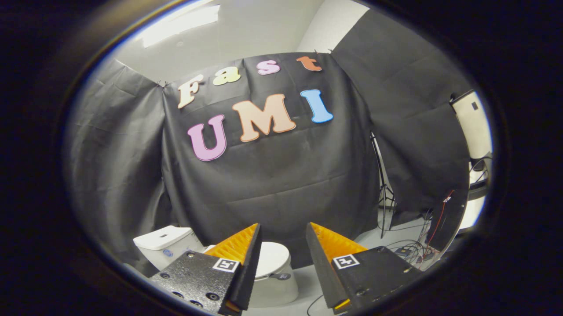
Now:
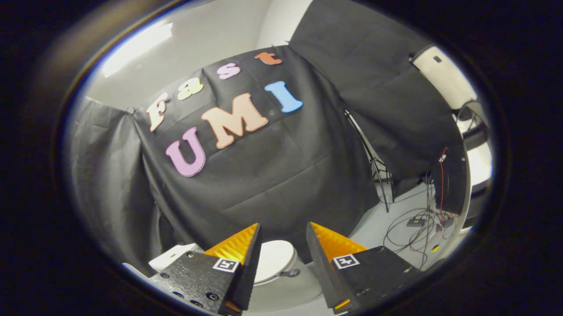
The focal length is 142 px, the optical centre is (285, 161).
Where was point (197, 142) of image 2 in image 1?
[221, 130]
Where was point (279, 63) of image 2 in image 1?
[319, 71]
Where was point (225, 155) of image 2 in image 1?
[246, 149]
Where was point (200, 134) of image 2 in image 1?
[227, 123]
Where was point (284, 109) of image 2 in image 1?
[314, 118]
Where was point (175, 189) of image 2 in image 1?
[187, 169]
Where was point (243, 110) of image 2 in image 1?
[274, 110]
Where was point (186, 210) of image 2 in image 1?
[190, 193]
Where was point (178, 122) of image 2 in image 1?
[208, 106]
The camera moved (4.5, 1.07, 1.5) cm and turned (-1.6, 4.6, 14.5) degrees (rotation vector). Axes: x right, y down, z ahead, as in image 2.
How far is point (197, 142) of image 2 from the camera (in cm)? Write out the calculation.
Match in image 1: (221, 130)
Lens distortion: too large to triangulate
Depth by eye ≈ 81.0 cm
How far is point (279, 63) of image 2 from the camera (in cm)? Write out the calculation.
Match in image 1: (319, 71)
Lens distortion: too large to triangulate
Depth by eye ≈ 94.6 cm
